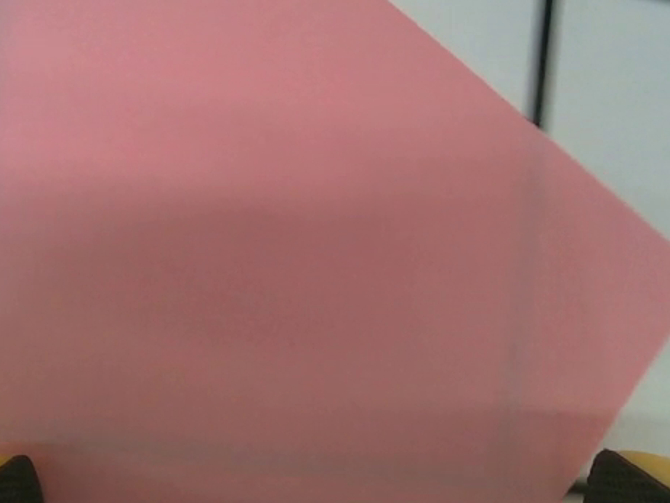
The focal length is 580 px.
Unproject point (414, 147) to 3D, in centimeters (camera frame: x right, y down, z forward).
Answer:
(1.5, -1.9, 10.9)

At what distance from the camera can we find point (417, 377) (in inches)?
4.15

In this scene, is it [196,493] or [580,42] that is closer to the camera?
[196,493]

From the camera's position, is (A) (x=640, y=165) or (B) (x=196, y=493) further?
(A) (x=640, y=165)

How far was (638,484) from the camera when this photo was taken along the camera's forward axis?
81 mm

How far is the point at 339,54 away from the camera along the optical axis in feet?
0.351

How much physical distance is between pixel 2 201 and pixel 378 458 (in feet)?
0.261

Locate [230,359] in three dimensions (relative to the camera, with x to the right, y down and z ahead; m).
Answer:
(-0.018, 0.019, 0.099)

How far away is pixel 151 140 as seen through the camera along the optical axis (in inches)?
3.91

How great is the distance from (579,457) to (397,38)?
8.6cm

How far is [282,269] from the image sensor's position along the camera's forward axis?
0.102 metres

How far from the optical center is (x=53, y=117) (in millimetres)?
96

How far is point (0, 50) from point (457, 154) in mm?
83

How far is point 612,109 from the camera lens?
117mm

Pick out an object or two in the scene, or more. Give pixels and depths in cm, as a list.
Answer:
- salmon-pink sheet (243, 210): 10.2 cm

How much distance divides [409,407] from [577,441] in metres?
0.034

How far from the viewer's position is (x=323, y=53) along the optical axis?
0.107m
